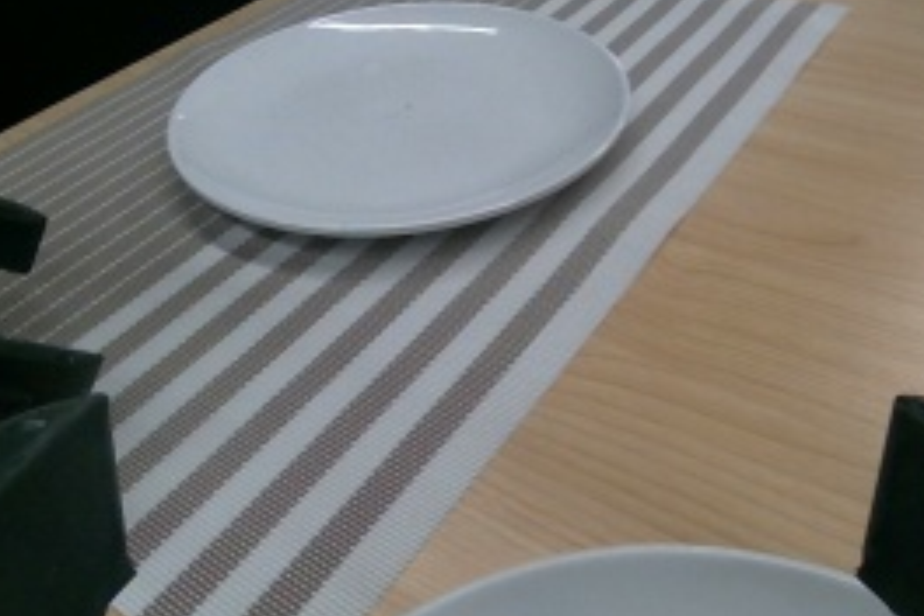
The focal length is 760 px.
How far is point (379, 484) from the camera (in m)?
0.21
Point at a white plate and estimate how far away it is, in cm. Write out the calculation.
Location: (397, 117)
Opposite edges: (168, 138), (629, 100)
Size in pixels = √((629 − 168)² + (138 − 100)²) = 463 px
Real size ≈ 19.5 cm
Distance from the camera = focal length × real size / size in pixels = 760 × 19.5 / 463 = 32.0 cm
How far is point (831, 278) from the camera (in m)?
0.26
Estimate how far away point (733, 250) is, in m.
0.27
